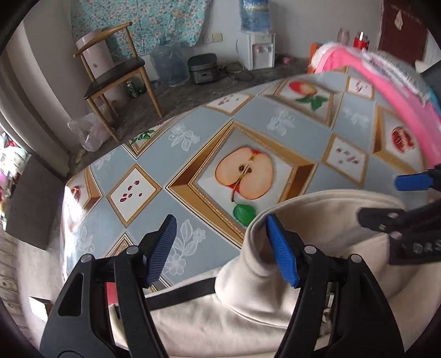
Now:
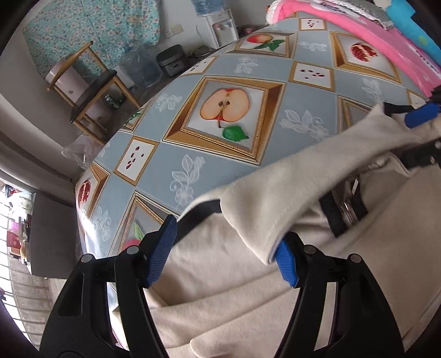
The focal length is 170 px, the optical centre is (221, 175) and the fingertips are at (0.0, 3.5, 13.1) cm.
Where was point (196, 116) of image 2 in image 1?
[210, 173]
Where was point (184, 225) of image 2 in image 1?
[171, 298]
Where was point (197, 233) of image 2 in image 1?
[181, 308]
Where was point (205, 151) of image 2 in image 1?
[208, 224]
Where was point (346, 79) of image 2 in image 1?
[377, 173]
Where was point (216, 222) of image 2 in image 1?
[202, 304]
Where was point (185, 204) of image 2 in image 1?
[174, 275]
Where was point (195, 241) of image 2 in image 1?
[177, 313]
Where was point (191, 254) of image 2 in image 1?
[171, 321]
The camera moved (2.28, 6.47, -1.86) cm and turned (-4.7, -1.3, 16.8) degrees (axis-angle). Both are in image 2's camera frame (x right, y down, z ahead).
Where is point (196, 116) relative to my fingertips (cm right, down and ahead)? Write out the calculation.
Match in image 1: (210, 173)
Lens distortion: too large to triangulate
Depth ~ 21.7 cm
Right of the camera ~ -3.3 cm
Down from the camera ~ -8.0 cm
From the fingertips = (right, down, depth) - fingertips = (-3.3, -8.0, 21.7) - (0.0, 3.5, 13.1) = (-3.3, -11.5, 8.6) cm
Is that point where the fingertips would close? no
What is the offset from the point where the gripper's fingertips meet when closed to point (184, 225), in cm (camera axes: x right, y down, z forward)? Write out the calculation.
Match in image 1: (171, 298)
Lens distortion: too large to triangulate
Depth ~ 15.0 cm
Right of the camera ~ -3.5 cm
Down from the camera ~ 4.7 cm
From the fingertips = (right, down, depth) - fingertips = (-3.5, 4.7, 15.0) - (0.0, 3.5, 13.1) = (-3.5, 1.2, 1.9) cm
Is that point where the fingertips would close? no
